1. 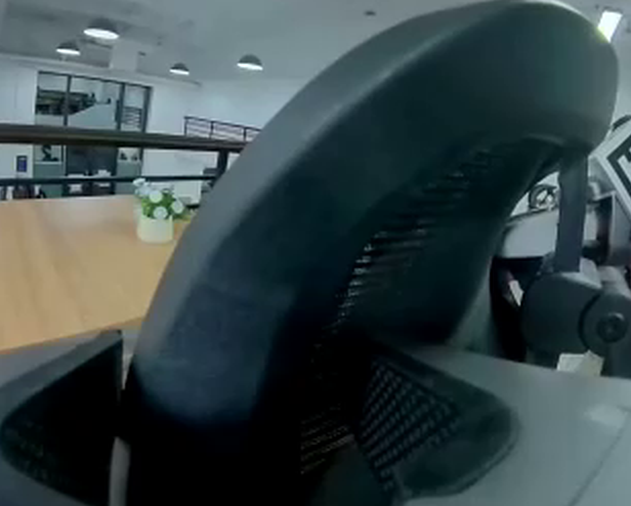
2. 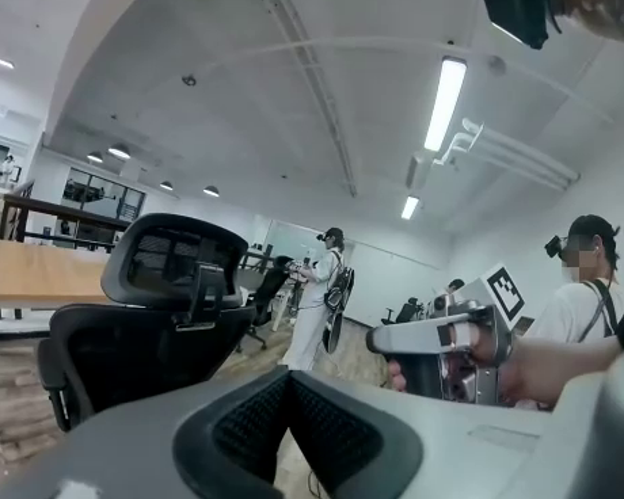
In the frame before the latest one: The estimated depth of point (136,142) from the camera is 136.6 cm.
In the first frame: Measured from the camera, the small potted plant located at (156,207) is 78.9 cm away.
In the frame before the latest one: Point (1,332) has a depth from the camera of 36.0 cm.
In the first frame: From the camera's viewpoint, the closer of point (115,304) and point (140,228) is point (115,304).
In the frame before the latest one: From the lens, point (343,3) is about 410.6 cm away.
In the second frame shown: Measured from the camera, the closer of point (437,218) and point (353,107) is point (353,107).
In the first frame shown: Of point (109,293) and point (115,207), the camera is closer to point (109,293).
